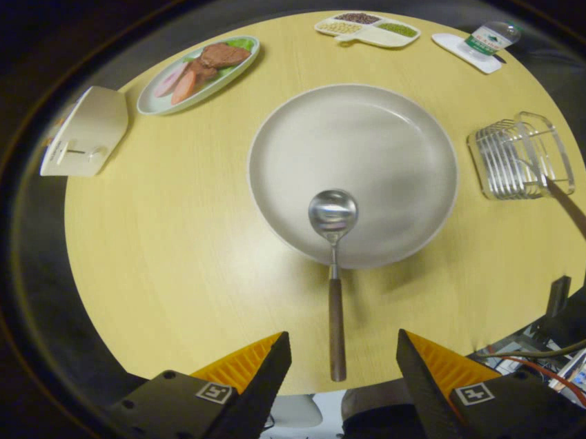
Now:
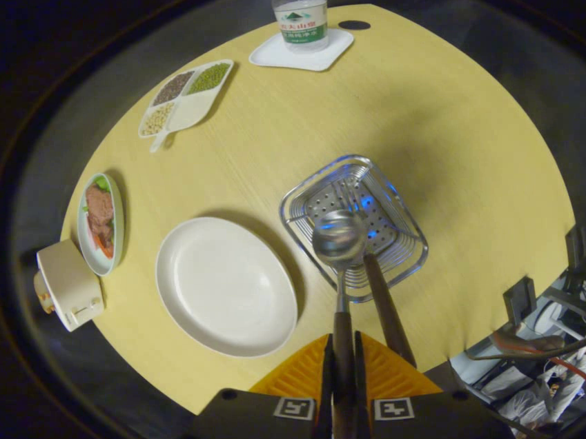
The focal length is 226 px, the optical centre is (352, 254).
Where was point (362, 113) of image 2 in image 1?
[506, 112]
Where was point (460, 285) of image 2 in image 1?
[535, 257]
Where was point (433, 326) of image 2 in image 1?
[511, 288]
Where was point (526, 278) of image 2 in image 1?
[563, 276]
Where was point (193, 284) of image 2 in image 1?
[309, 152]
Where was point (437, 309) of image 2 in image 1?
[519, 271]
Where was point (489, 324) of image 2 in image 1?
[536, 307]
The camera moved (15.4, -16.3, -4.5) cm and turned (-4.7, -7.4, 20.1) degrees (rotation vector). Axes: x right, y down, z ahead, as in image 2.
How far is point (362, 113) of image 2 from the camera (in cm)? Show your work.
In image 1: (506, 112)
Lens distortion: too large to triangulate
Depth ≈ 22.0 cm
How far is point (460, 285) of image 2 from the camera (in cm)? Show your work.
In image 1: (535, 257)
Lens distortion: too large to triangulate
Depth ≈ 26.8 cm
